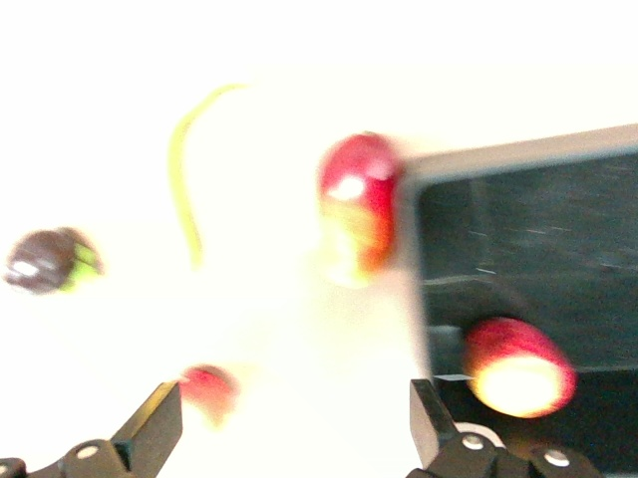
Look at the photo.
For my depth test, please say which of pixel column 496, row 302 and pixel column 368, row 89 is the farther object.
pixel column 496, row 302
Checking: how far is pixel column 460, row 72 from my camera right now in m? Number only.
0.274
Depth estimate for pixel column 466, row 21, please. Report lengths in m. Number only.
0.261
If you measured from the camera, would pixel column 519, row 376 or pixel column 231, row 428 be closer?
pixel column 519, row 376
